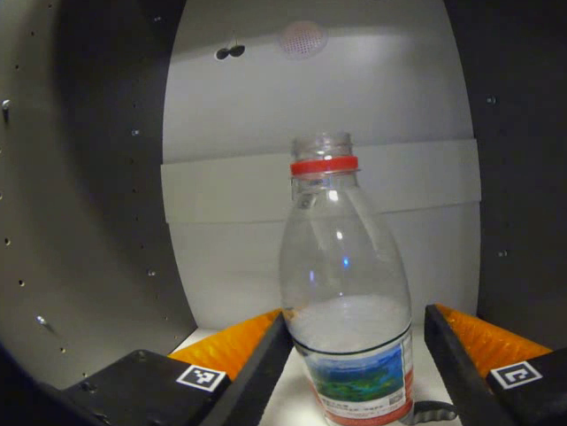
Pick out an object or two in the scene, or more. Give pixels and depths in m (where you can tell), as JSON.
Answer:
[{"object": "back panel", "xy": [323, 101], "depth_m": 0.234}, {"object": "clear plastic bottle", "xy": [346, 296]}]

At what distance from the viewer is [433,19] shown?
0.19 meters

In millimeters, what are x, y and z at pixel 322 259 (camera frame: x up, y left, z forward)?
(-22, -15, 115)

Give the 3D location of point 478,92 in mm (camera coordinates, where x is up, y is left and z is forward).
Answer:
(114, -160, 175)

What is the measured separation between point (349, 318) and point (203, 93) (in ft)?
0.86

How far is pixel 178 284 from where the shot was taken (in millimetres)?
303

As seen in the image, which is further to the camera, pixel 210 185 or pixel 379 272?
pixel 210 185

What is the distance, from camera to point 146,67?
24.4 cm

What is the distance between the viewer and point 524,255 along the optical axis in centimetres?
14.1

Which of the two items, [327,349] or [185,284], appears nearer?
[327,349]

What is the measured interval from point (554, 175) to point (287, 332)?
18.1cm

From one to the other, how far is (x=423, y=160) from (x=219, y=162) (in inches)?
7.26

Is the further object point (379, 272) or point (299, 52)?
point (299, 52)

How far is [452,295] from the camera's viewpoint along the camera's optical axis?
0.760 feet

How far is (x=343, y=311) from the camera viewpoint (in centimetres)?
11.2

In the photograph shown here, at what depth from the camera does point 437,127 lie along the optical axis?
21.2cm

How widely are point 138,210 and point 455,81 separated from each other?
0.34m

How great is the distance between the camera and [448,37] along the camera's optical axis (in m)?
0.19
